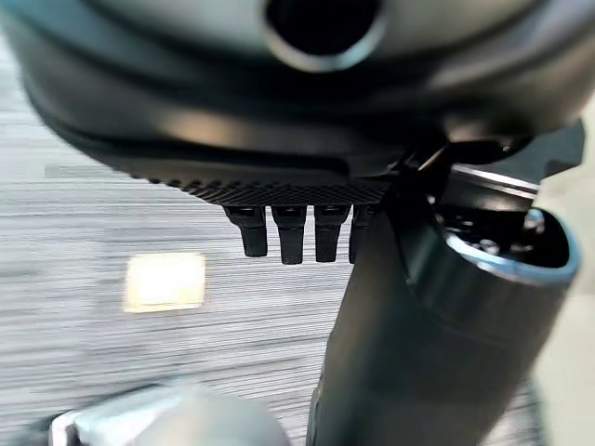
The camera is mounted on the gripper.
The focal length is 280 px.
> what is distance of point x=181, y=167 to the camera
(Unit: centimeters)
Approximately 6 cm.
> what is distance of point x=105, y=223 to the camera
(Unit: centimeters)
Approximately 58 cm.
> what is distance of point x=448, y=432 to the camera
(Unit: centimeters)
Approximately 7 cm.
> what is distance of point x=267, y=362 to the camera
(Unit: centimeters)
Approximately 58 cm.
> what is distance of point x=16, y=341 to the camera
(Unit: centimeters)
Approximately 50 cm.
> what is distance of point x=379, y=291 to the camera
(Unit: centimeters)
Approximately 7 cm.
